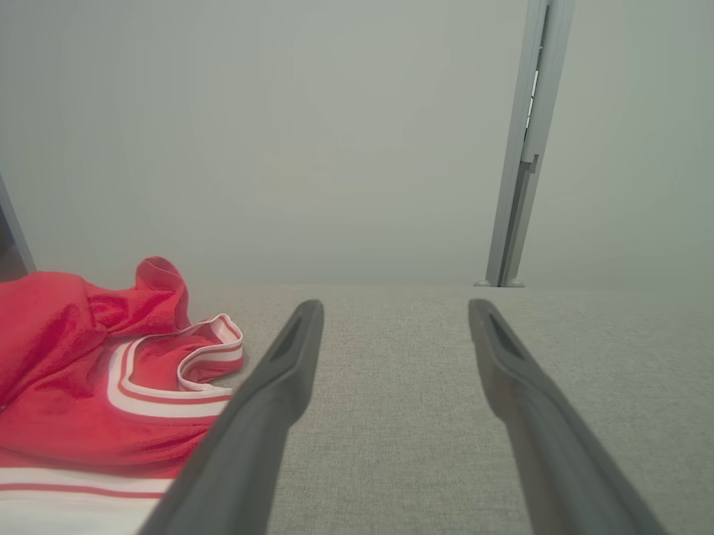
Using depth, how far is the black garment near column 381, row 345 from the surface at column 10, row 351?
no black garment in this image
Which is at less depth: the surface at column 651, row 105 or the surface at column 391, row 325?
the surface at column 391, row 325
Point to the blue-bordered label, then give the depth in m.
no blue-bordered label in this image
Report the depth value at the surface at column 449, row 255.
approx. 0.721 meters
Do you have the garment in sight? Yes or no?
yes
